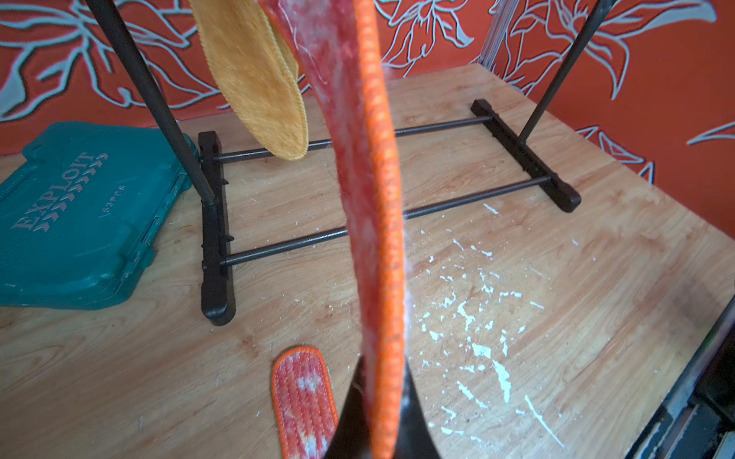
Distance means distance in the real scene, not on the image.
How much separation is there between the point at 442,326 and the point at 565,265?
0.225 metres

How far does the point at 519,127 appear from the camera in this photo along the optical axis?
0.595m

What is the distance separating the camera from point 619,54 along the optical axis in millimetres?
565

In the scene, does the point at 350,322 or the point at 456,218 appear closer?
the point at 350,322

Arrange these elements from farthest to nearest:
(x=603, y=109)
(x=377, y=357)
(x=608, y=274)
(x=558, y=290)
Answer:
(x=603, y=109)
(x=608, y=274)
(x=558, y=290)
(x=377, y=357)

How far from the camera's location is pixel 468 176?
0.481 m

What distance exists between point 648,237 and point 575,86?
40.8 centimetres

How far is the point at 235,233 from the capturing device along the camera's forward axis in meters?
0.360

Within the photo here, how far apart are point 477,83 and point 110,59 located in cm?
75.7

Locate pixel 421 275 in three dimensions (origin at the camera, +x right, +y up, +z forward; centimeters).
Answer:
(6.8, -6.9, 35.4)

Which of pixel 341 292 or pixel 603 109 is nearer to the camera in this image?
pixel 341 292

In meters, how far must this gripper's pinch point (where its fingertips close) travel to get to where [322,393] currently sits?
0.205

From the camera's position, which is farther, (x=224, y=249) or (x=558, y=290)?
(x=558, y=290)

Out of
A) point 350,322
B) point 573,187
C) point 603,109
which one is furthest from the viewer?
point 603,109

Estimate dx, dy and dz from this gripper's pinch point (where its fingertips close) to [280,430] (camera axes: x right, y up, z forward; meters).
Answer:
(-0.086, -0.135, 0.148)

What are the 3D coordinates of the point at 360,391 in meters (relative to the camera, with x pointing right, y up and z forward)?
(-0.003, -0.045, 0.073)

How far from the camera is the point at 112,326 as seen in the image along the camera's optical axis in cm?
27.9

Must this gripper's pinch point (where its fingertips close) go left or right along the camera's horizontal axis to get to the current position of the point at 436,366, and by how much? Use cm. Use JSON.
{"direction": "right", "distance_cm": 7.3}

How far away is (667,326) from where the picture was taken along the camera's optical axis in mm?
351

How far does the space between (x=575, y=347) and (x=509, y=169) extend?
30.4 cm

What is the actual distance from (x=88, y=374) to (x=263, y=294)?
0.170 m

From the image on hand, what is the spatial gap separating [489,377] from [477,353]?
0.025m

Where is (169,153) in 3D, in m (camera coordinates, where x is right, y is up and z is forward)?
(-0.281, 0.089, 0.356)

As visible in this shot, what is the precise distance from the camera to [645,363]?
1.043 ft

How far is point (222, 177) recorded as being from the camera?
40.3 centimetres

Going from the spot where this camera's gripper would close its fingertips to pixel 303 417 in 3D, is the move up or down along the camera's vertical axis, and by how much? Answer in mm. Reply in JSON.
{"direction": "down", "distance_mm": 127}

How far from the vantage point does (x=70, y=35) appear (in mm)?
357
